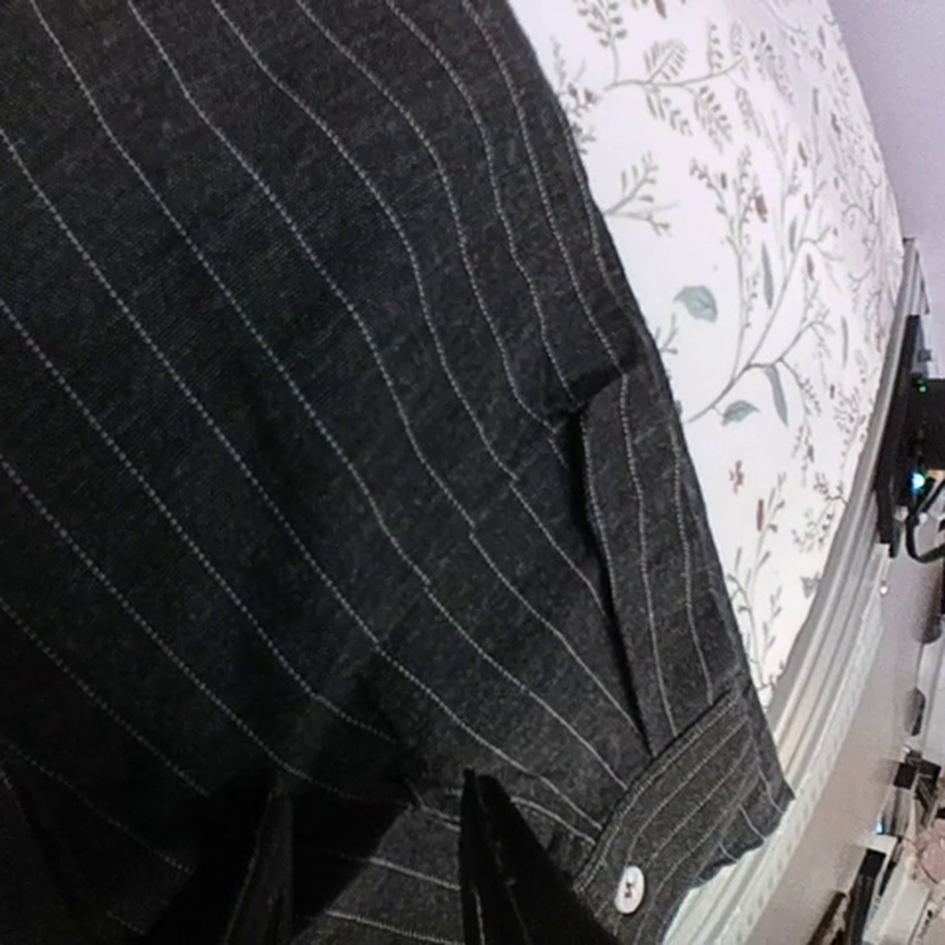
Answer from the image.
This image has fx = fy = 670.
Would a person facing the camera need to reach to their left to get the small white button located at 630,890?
Yes
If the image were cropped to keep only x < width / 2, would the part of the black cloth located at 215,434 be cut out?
No
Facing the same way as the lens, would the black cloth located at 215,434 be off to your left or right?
Left
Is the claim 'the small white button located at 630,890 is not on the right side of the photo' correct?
No
